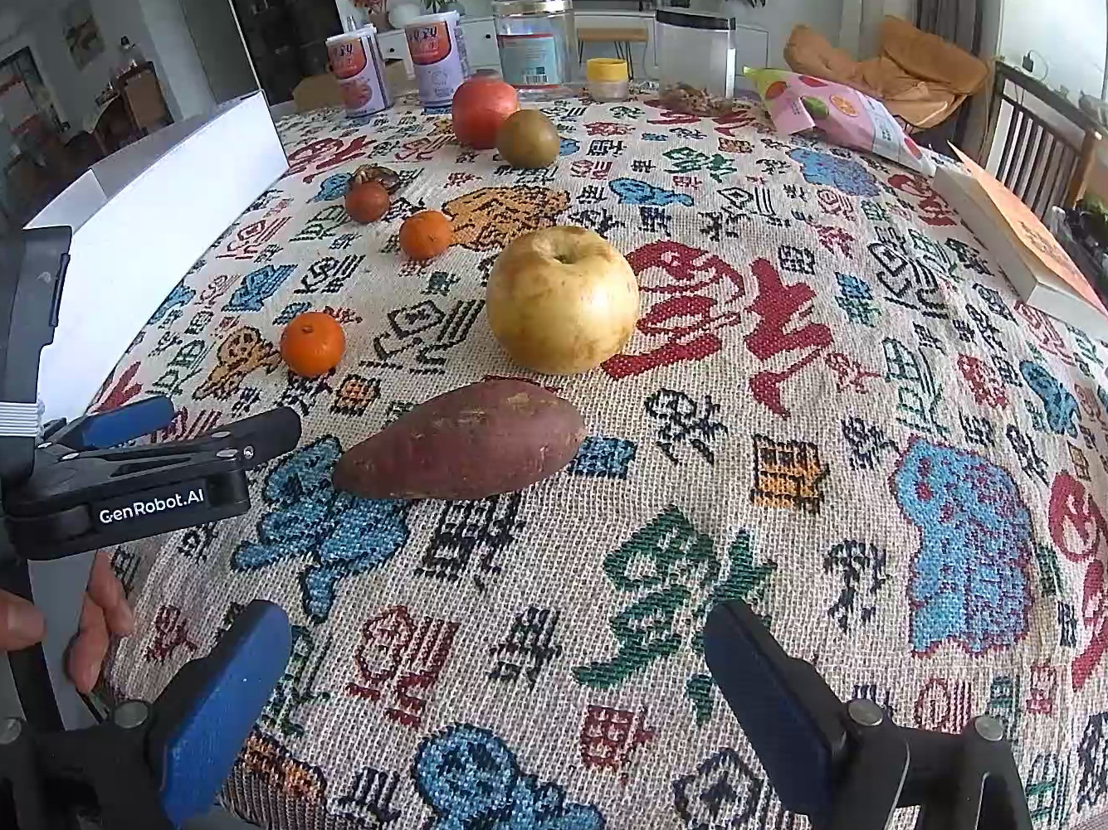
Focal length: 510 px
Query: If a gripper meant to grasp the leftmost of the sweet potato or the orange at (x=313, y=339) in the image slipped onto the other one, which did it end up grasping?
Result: the sweet potato
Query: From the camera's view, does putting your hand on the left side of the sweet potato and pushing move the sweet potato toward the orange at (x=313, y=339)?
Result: no
